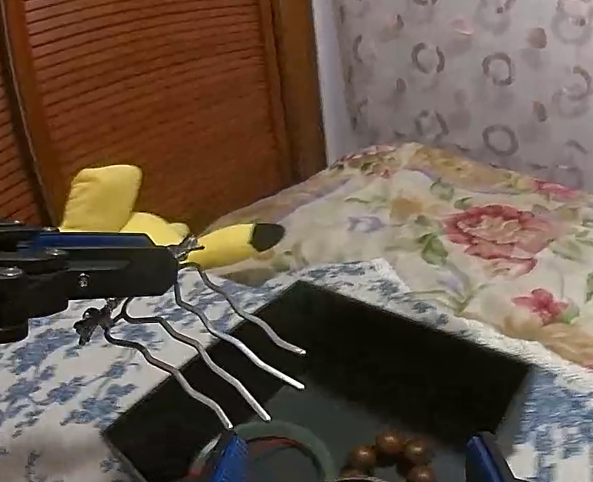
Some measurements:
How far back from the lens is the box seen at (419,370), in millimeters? 196 millimeters
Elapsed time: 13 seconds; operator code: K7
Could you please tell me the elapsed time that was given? The elapsed time given was 13 seconds.
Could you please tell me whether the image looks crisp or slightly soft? Slightly soft
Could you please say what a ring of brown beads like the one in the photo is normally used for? It is normally worn on the wrist as a bracelet.
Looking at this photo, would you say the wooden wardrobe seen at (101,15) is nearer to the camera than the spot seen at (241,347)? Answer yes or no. no
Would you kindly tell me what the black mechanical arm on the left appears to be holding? A metal item with wavy prongs
